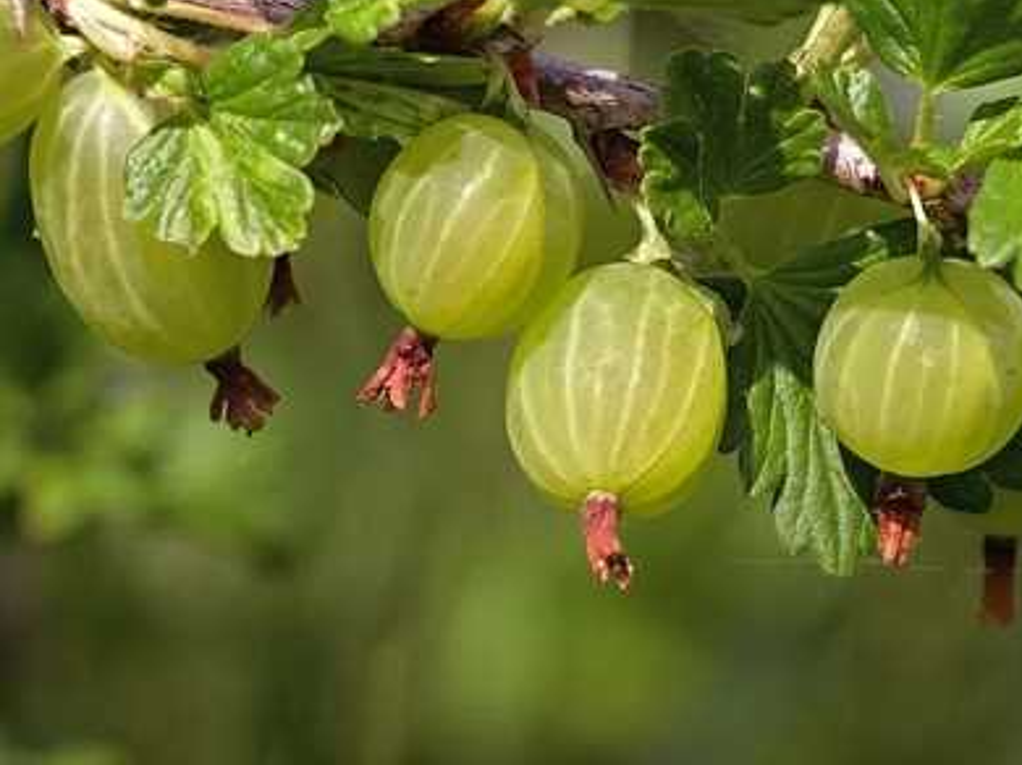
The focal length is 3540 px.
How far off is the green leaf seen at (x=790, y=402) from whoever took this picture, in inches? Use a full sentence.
Along the camera's viewing axis, the green leaf seen at (x=790, y=402) is 11.6 inches out.

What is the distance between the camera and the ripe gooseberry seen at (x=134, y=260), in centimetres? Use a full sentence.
The distance between the lens and the ripe gooseberry seen at (x=134, y=260) is 28.0 centimetres.

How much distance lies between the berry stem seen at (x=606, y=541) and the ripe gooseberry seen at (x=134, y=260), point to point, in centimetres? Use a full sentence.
The ripe gooseberry seen at (x=134, y=260) lies at a distance from the berry stem seen at (x=606, y=541) of about 4.3 centimetres.

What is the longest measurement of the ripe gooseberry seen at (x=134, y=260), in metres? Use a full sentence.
Judging from the image, the ripe gooseberry seen at (x=134, y=260) is about 0.030 metres long.

